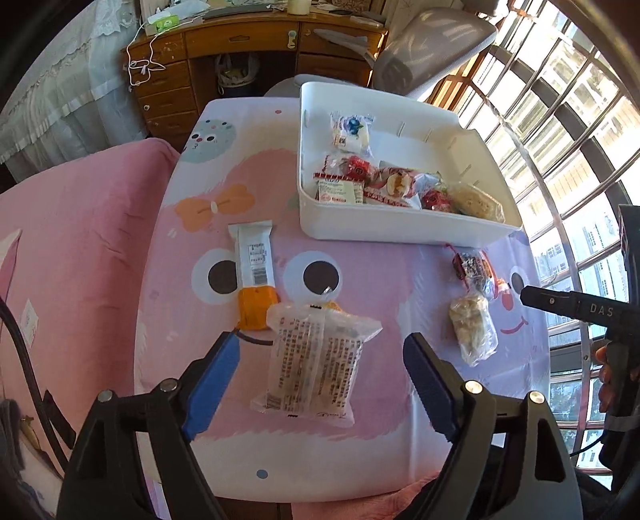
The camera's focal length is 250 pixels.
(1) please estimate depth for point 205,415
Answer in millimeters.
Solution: 70 millimeters, roughly.
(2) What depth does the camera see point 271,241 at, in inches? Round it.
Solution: Close to 12 inches.
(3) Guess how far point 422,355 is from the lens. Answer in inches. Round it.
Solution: Point 422,355 sits about 4 inches away.
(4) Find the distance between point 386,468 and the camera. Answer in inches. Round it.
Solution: Roughly 8 inches from the viewpoint.
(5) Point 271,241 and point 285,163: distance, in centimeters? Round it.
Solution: My estimate is 13 centimeters.
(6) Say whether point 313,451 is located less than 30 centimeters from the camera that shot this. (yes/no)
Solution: Yes.
